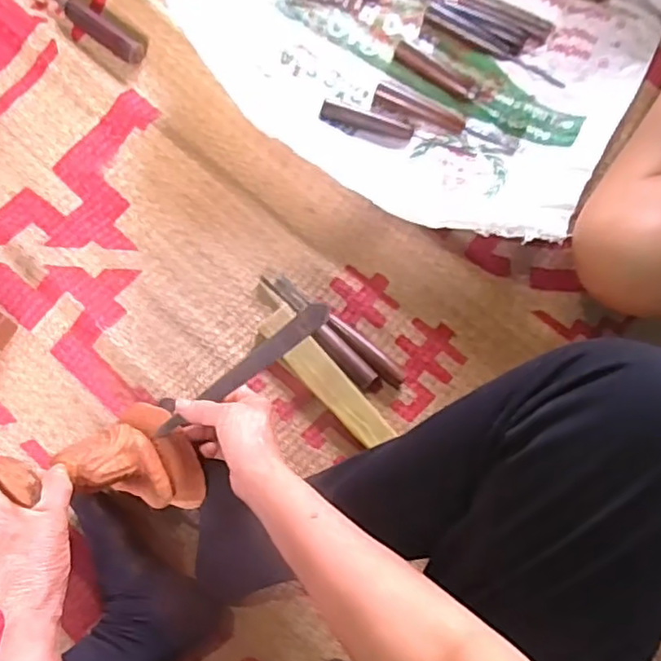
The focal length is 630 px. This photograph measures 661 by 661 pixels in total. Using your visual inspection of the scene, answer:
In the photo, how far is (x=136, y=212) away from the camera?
0.709 m

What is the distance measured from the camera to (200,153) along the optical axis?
0.726 meters

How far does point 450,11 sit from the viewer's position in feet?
2.608

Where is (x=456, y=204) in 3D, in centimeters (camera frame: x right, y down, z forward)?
(12.3, -12.2, 71.1)

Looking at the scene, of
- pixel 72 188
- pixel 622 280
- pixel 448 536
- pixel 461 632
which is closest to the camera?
pixel 461 632

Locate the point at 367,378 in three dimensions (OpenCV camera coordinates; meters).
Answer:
(0.033, 0.056, 0.663)

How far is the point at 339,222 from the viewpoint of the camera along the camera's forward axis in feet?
2.375

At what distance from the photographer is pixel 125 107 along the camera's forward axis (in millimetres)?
728

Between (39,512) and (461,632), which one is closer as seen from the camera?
(461,632)

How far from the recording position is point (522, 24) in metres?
0.799

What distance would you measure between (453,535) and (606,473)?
0.340ft

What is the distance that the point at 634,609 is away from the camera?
364 millimetres

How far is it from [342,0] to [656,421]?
0.621 m

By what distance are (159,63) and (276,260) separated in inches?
10.57

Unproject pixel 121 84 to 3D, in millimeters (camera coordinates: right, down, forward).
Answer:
(-244, -271, 736)

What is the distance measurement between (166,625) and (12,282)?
40.7cm

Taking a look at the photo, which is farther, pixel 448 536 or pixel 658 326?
pixel 658 326

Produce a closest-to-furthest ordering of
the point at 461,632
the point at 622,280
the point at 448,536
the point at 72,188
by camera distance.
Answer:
the point at 461,632 → the point at 448,536 → the point at 622,280 → the point at 72,188

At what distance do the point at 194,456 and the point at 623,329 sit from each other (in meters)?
0.474

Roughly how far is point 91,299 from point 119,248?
6.6 cm

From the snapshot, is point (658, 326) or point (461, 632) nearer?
point (461, 632)

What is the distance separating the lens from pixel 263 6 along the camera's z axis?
769 millimetres

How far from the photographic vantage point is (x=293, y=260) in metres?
0.705
